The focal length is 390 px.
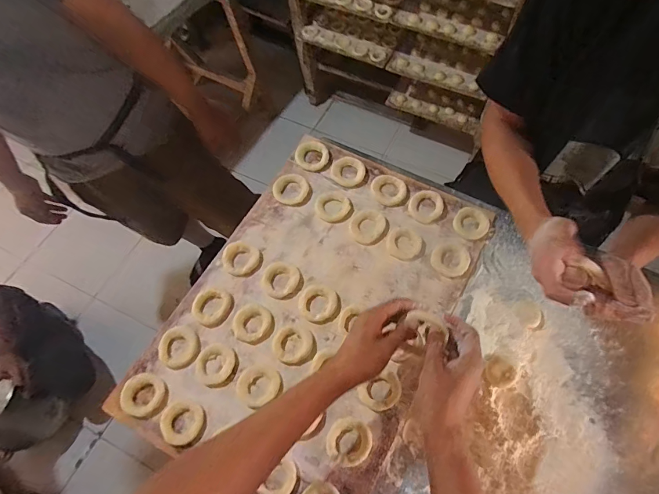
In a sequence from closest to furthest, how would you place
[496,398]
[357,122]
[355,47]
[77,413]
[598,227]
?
[496,398]
[598,227]
[77,413]
[355,47]
[357,122]

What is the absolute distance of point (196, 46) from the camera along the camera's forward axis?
231.9 centimetres

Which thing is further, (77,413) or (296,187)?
(77,413)

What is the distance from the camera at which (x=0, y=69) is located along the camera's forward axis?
2.716 ft

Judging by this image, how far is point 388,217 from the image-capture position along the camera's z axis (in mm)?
728

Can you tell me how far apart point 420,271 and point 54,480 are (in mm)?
1509

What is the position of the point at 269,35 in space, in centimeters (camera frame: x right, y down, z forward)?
(-27.6, -100.9, 189.1)

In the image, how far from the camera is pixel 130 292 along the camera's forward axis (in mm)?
1873

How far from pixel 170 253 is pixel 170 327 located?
1.31 meters

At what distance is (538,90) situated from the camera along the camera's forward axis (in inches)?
20.26

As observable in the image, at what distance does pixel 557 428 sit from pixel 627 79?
1.619 ft

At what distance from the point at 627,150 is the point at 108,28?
957 millimetres

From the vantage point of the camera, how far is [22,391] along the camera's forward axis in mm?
1316

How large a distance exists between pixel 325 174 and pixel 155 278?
4.538 ft

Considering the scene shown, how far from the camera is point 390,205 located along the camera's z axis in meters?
0.75

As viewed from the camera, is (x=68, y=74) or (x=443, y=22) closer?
(x=68, y=74)

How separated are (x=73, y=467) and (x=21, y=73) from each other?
1.29 meters

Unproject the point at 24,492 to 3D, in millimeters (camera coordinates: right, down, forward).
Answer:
(-977, 798, 1379)

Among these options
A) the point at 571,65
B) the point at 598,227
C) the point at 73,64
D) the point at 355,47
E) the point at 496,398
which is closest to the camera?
the point at 571,65

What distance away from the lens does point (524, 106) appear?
1.753 feet

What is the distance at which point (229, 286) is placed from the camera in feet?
2.34

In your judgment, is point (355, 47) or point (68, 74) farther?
point (355, 47)

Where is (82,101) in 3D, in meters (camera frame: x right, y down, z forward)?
(-0.543, -0.323, 0.933)
